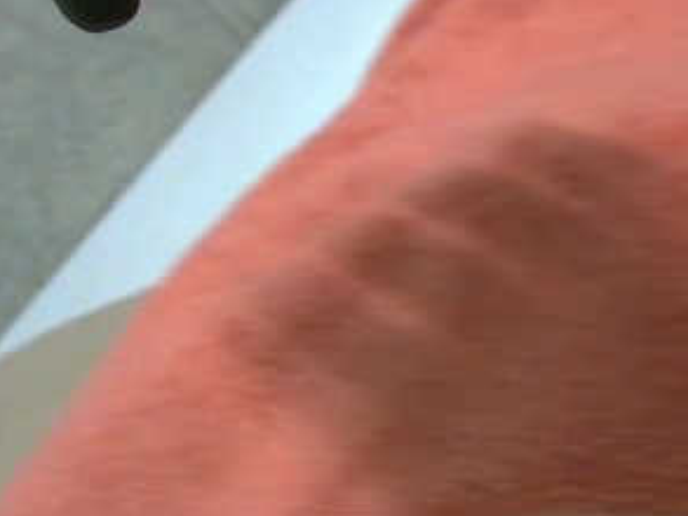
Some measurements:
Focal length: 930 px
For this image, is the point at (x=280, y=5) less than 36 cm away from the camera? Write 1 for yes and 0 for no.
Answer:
0
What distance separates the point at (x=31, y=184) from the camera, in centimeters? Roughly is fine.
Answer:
Around 68 cm.
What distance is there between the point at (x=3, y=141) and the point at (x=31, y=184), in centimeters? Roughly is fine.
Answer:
The distance is about 4 cm.
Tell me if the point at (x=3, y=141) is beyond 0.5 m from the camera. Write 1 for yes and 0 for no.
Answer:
1
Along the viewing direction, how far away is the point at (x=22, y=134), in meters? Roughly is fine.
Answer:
About 0.67 m from the camera.
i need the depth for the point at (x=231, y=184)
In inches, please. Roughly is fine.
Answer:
It's 23 in away.
